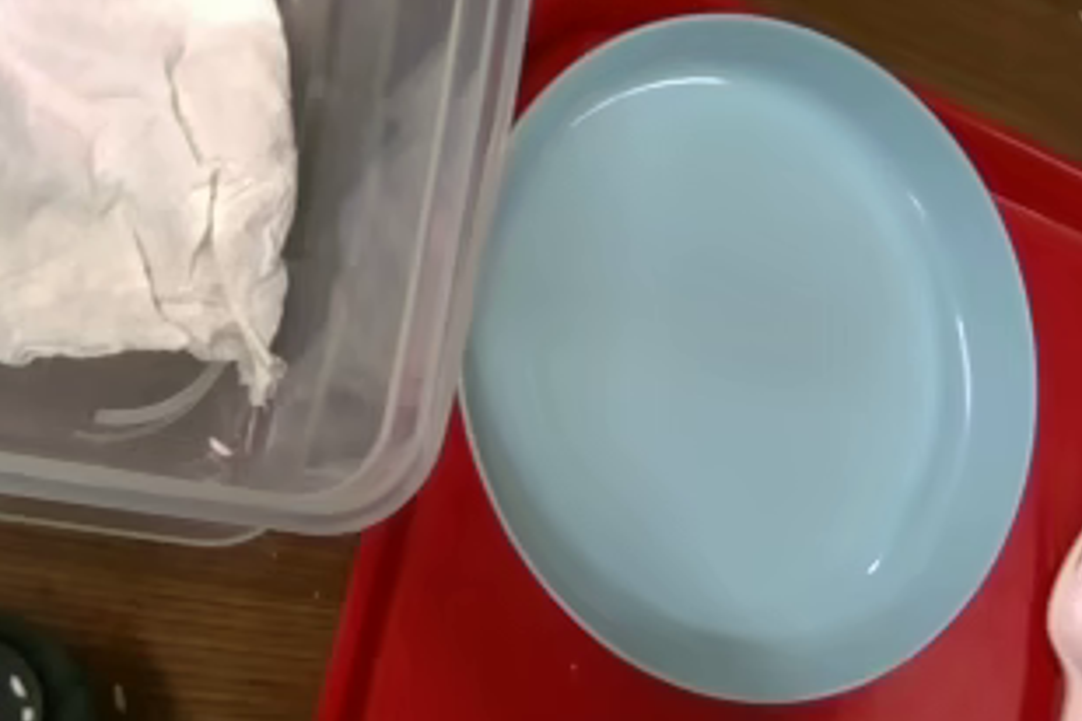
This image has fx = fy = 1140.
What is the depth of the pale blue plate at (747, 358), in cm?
31.6
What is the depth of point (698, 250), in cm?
31.9
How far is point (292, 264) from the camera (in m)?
0.266
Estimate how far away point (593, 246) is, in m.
0.307
